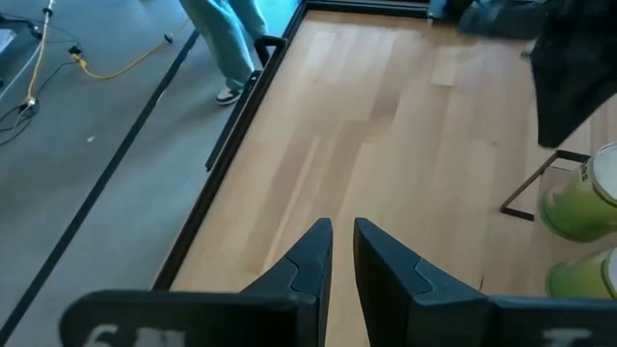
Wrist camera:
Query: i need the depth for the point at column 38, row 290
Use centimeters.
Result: 149.2 centimeters
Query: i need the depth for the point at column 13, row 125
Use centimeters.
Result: 208.7 centimeters
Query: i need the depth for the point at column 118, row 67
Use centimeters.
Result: 220.4 centimeters
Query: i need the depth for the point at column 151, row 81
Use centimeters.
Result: 207.3 centimeters
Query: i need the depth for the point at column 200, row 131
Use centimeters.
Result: 178.5 centimeters
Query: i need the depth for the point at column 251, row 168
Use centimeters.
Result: 62.4 centimeters
